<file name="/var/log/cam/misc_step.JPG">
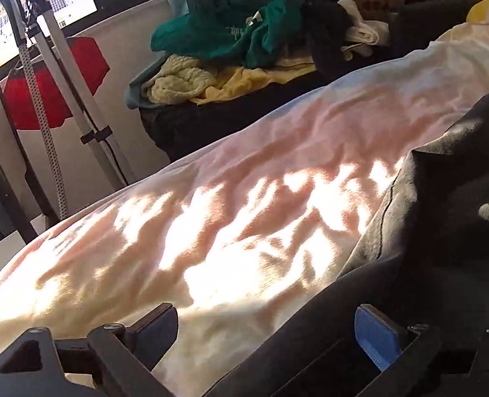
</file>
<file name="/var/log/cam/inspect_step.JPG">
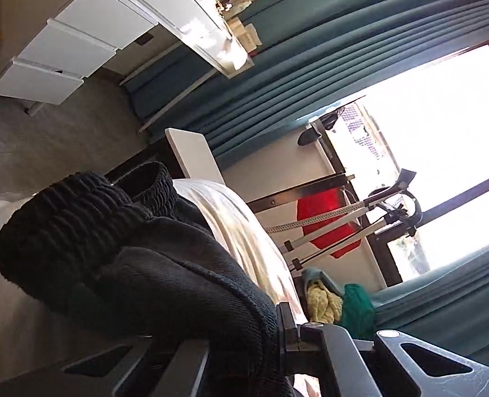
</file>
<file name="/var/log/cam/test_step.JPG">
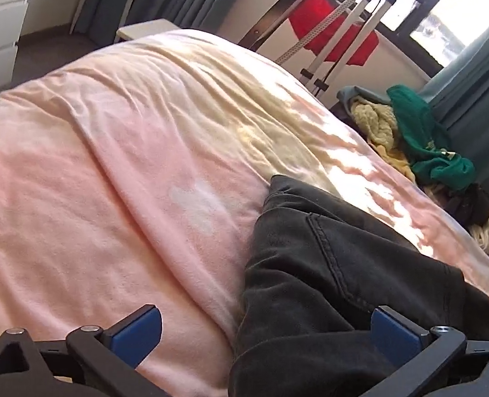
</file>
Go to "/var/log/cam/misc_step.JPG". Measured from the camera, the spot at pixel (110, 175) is 1.053 m away.
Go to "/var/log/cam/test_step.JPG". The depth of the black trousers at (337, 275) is 0.243 m.
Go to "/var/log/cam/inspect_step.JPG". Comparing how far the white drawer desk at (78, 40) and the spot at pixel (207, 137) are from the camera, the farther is the spot at pixel (207, 137).
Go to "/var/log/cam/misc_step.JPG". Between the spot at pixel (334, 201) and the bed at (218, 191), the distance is 0.129 m.
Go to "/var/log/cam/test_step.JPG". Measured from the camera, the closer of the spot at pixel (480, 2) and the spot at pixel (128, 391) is the spot at pixel (128, 391).
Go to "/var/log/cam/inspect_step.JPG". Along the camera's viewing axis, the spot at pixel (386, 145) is 2.072 m out.
